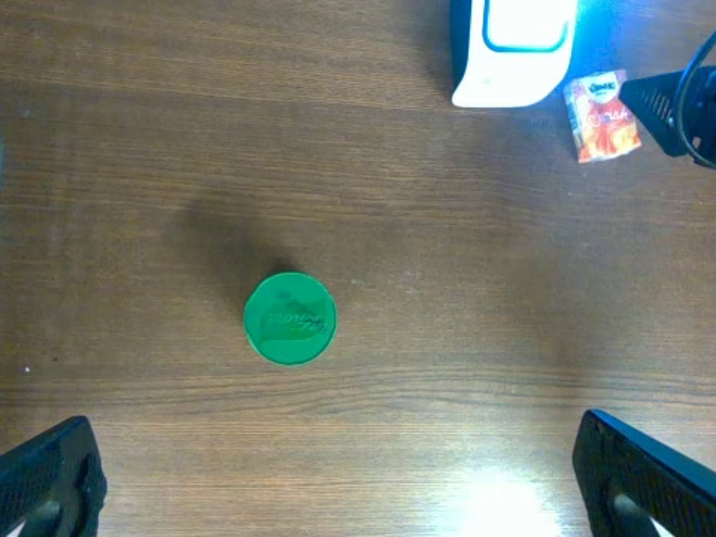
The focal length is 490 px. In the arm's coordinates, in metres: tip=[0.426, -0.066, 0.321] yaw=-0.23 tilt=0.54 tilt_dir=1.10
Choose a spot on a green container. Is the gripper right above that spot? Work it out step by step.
Green container: at (290, 319)
Going straight down, the gripper lands at: (289, 340)
Gap right in the picture: about 0.000 m
Gap up in the picture: about 0.013 m
Picture right, in the arm's axes = (cos(yaw), sin(yaw)) = (cos(-0.23), sin(-0.23)) = (0.974, -0.228)
Picture up, in the arm's axes = (-sin(yaw), cos(yaw)) = (0.228, 0.974)
Move = gap right * picture right + gap up * picture up = 0.000 * (0.974, -0.228) + 0.013 * (0.228, 0.974) = (0.003, 0.013) m
Goal = tip + move = (0.426, -0.066) + (0.003, 0.013) = (0.429, -0.053) m
Length of the move = sqrt(0.003^2 + 0.013^2) = 0.013 m
Lined up (within 0.02 m)? 0.013 < 0.02, so yes
